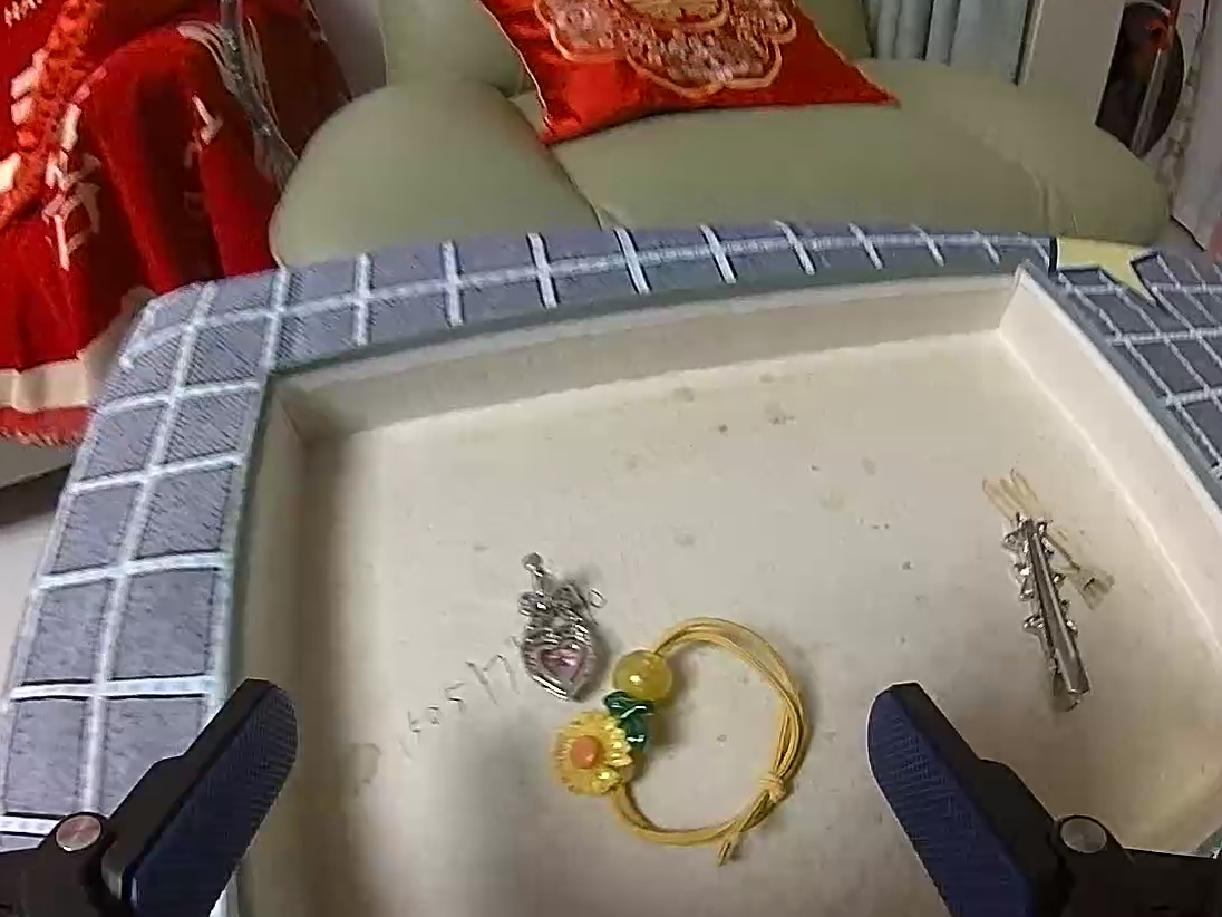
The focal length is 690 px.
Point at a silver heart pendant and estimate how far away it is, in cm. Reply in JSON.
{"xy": [556, 639], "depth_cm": 16.6}
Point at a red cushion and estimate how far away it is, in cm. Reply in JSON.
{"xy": [624, 30], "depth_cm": 63.0}
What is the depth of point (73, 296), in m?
0.538
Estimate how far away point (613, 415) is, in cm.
22.1
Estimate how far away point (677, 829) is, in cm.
13.9
